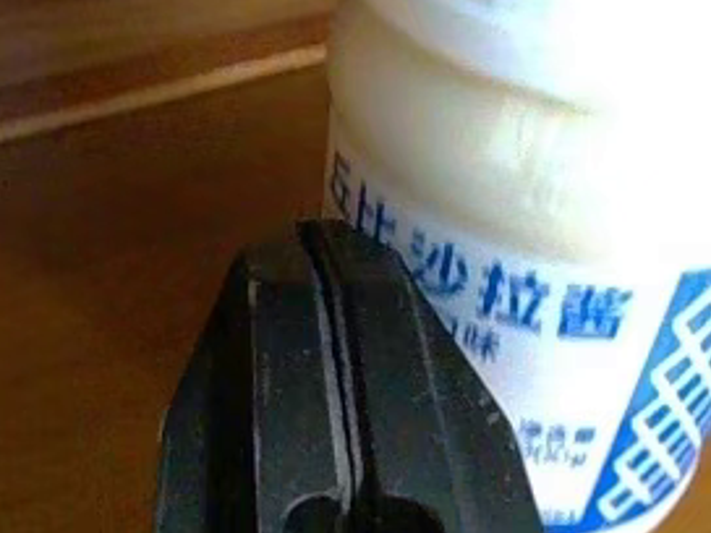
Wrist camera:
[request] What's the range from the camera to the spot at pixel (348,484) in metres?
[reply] 0.074
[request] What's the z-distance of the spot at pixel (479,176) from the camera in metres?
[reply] 0.102
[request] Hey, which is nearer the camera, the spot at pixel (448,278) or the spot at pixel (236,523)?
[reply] spot at pixel (236,523)
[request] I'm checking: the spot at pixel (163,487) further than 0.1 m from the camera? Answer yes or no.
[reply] No
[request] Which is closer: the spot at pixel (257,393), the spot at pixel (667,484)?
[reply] spot at pixel (257,393)
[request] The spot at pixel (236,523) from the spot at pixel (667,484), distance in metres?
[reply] 0.084
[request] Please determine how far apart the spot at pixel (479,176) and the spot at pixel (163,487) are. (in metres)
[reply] 0.044
